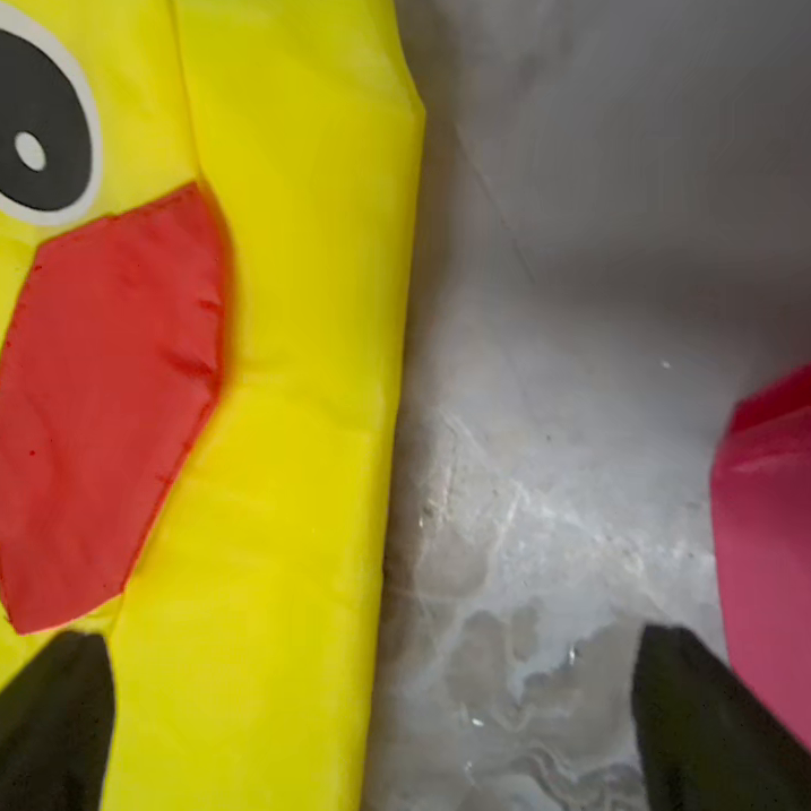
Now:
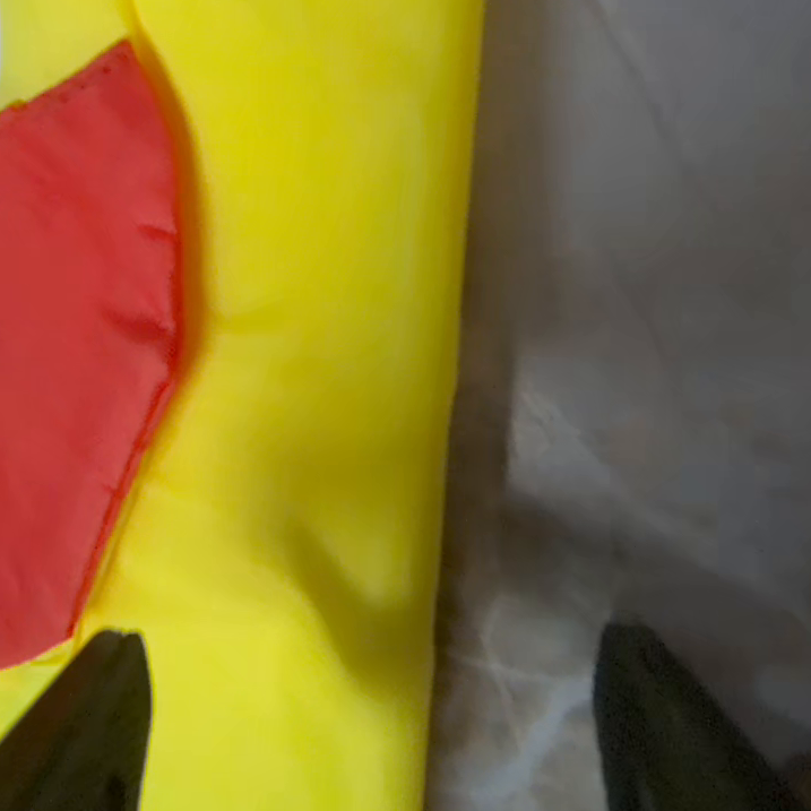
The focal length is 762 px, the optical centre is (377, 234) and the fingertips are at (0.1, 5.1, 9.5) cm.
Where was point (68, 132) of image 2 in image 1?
[148, 236]
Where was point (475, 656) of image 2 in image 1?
[408, 589]
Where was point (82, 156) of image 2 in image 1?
[156, 252]
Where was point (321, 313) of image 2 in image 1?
[316, 360]
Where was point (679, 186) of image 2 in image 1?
[525, 282]
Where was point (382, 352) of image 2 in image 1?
[355, 386]
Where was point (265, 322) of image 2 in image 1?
[278, 365]
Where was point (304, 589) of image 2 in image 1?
[296, 548]
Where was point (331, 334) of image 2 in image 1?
[322, 373]
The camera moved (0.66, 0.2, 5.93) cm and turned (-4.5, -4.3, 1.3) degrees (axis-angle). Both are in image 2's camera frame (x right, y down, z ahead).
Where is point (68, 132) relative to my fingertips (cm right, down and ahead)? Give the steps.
Same point in image 1: (148, 236)
Lens distortion: small
Without the rotation = (148, 236) rotated by (4.5, 4.3, -1.3) degrees = (208, 181)
Parallax in x = 208 − 68 = 140 px
Pixels from centre = 208 − 377 = -169 px
Depth = (focal length × move right − pixels from centre × move ahead) ÷ parallax = (762 × 0.66 − (-169) × 5.93) ÷ 140 = (502.92 − (-1002.17)) ÷ 140 = 1505.09 ÷ 140 = 10.8 cm
Right of the camera = (x − centre x) × depth ÷ focal length = (68 − 377) × 10.8 ÷ 762 = -4.4 cm
Down from the camera = (y − centre y) × depth ÷ focal length = (132 − 234) × 10.8 ÷ 762 = -1.4 cm
Offset = (right, down, depth) − fingertips = (-4.4, -1.4, 10.8) − (0.1, 5.1, 9.5) = (-4.5, -6.5, 1.3) cm
Would the fingertips close on that exact spot? no
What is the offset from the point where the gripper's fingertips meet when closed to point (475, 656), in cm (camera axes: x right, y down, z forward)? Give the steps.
Same point in image 1: (408, 589)
Lens distortion: small
Without the rotation = (408, 589) rotated by (4.5, 4.3, -1.3) degrees = (471, 519)
Parallax in y = 519 − 656 = -137 px
Pixels from centre = 519 − 234 = 285 px
Depth = (focal length × move down − pixels from centre × move ahead) ÷ parallax = (762 × 0.2 − 285 × 5.93) ÷ (-137) = (152.4 − 1690.05) ÷ (-137) = -1537.65 ÷ (-137) = 11.2 cm
Right of the camera ≈ 1.4 cm
Down from the camera ≈ 5.8 cm
Offset = (right, down, depth) − fingertips = (1.4, 5.8, 11.2) − (0.1, 5.1, 9.5) = (1.3, 0.7, 1.7) cm
Would the fingertips close on that exact spot? maybe
